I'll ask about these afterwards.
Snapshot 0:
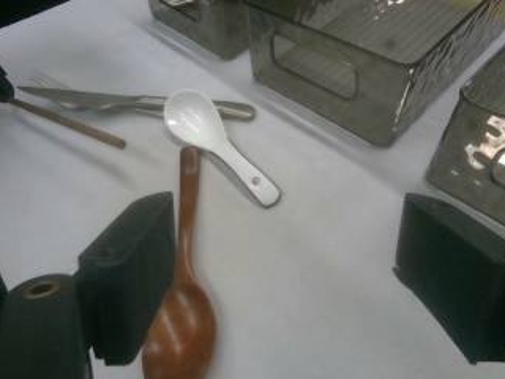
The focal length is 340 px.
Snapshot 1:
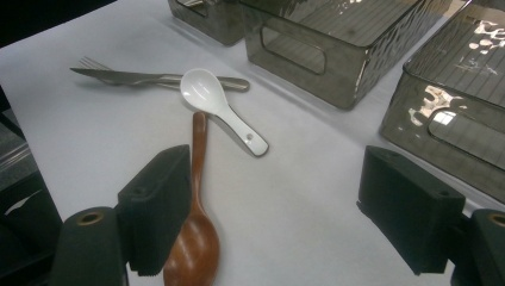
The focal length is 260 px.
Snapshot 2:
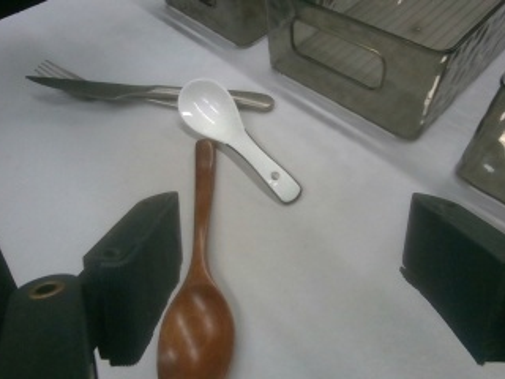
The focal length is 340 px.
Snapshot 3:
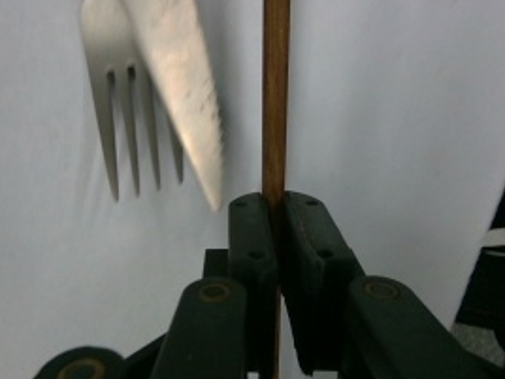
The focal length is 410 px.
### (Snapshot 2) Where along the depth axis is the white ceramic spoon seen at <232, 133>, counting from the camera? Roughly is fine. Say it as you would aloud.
two hundred sixty-four millimetres

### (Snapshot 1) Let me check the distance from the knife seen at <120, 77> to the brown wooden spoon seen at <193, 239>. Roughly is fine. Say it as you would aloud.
two hundred thirty millimetres

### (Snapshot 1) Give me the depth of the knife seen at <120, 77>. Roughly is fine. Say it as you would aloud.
three hundred sixteen millimetres

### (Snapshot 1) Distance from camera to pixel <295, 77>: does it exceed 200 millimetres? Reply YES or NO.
YES

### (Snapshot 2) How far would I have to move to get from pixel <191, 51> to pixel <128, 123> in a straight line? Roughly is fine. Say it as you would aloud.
one hundred nine millimetres

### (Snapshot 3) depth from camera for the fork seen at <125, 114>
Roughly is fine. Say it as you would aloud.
one hundred thirteen millimetres

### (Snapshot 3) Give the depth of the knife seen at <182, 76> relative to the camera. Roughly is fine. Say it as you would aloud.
ninety-five millimetres

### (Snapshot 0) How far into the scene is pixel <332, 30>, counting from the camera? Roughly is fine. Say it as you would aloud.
three hundred seventy-one millimetres

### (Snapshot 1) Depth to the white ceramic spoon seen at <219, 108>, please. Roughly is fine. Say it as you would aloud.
two hundred seventy-five millimetres

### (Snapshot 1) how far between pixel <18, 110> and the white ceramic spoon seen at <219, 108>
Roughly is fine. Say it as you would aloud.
two hundred sixty-eight millimetres

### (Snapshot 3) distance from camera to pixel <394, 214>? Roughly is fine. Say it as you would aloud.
one hundred twenty-six millimetres

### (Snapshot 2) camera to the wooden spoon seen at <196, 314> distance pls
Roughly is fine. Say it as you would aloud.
one hundred eighty-two millimetres

